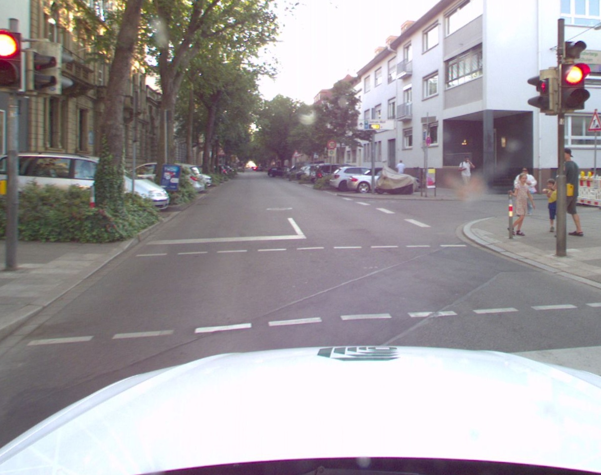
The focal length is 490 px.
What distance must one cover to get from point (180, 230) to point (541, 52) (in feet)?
63.8

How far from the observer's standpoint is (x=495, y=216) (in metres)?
13.0

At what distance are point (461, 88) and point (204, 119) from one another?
2325 cm

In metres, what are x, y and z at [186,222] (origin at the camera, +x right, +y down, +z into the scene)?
(-2.92, -0.45, 13.30)

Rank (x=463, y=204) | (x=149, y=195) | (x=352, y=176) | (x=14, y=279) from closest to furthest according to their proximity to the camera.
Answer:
(x=14, y=279) → (x=149, y=195) → (x=463, y=204) → (x=352, y=176)

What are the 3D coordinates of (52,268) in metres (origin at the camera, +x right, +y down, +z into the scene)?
(-3.48, 0.38, 7.49)

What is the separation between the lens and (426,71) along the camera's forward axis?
29256mm

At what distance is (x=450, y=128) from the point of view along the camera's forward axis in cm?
2725

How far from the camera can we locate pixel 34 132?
2076 cm

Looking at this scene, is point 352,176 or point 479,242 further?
point 352,176

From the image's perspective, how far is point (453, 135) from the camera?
27.3 meters

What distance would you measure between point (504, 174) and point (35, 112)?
22.4 metres

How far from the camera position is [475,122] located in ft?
89.6

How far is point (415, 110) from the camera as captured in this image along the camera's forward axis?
3176cm

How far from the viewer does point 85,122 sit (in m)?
27.4

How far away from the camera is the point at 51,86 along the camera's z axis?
7.09 m

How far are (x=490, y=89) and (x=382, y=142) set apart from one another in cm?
1901

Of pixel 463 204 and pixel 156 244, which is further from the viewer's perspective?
pixel 463 204

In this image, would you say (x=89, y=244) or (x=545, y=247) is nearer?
(x=545, y=247)

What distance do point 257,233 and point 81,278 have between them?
14.3 feet

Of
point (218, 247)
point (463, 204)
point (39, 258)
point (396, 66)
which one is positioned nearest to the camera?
point (39, 258)

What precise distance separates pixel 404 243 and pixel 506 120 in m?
19.0

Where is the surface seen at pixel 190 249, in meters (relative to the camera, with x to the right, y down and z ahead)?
(-1.95, 0.17, 9.25)
